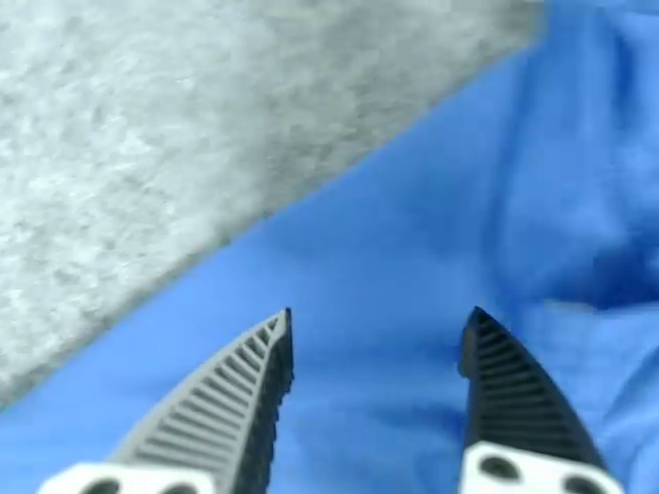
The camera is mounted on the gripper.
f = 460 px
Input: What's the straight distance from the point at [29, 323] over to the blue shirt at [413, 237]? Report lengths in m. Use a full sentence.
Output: The direct distance between the point at [29, 323] and the blue shirt at [413, 237] works out to 0.14 m.
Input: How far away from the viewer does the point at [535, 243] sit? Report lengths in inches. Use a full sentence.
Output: From the viewpoint of this photo, the point at [535, 243] is 6 in away.
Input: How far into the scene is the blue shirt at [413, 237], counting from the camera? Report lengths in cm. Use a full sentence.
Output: Measured from the camera, the blue shirt at [413, 237] is 16 cm away.
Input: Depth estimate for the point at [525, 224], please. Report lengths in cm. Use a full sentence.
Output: The camera is separated from the point at [525, 224] by 16 cm.
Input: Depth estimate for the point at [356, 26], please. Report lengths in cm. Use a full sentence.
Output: The z-distance from the camera to the point at [356, 26] is 15 cm.
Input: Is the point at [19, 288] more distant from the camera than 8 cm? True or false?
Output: true
